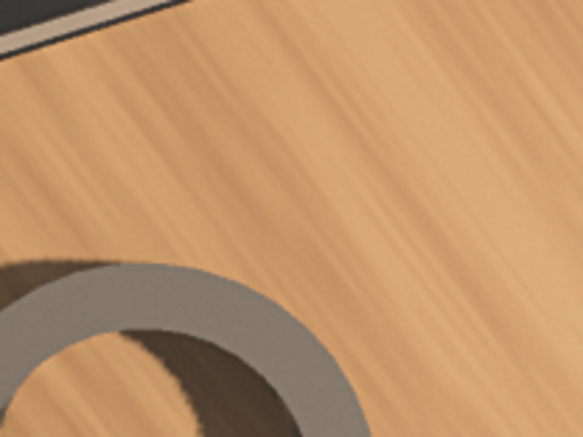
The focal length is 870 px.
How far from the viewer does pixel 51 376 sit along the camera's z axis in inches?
8.20

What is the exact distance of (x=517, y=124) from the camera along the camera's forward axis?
0.23m

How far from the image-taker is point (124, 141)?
214 millimetres

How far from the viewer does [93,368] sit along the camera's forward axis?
210 mm

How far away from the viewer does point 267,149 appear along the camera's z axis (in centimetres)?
22.0

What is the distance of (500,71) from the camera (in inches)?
9.08
